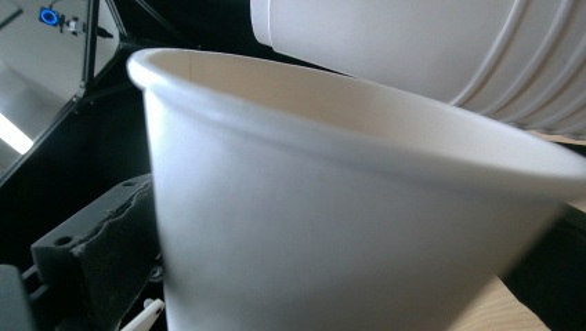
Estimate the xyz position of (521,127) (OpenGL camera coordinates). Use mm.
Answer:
(112, 18, -145)

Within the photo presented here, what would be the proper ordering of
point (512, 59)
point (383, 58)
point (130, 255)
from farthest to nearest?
point (383, 58) > point (512, 59) > point (130, 255)

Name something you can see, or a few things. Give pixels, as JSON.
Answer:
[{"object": "white paper cup", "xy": [332, 228]}]

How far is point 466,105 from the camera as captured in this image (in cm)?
14.2

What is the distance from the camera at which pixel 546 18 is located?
4.30 inches

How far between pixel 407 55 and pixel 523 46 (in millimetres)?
42

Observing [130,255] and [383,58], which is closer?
[130,255]

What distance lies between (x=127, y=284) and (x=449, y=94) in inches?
5.74

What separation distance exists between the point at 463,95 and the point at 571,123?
1.92 inches

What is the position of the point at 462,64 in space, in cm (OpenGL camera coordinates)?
(7.2, 4.3, -12.6)

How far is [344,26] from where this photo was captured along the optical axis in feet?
0.44

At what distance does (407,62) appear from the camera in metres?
0.14

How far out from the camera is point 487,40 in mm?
117

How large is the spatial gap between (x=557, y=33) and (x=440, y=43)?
3.9 cm

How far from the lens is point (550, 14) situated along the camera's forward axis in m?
0.11

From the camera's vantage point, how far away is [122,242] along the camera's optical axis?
2.59 inches

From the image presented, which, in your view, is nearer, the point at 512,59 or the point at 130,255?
the point at 130,255

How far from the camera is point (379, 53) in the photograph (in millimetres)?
137
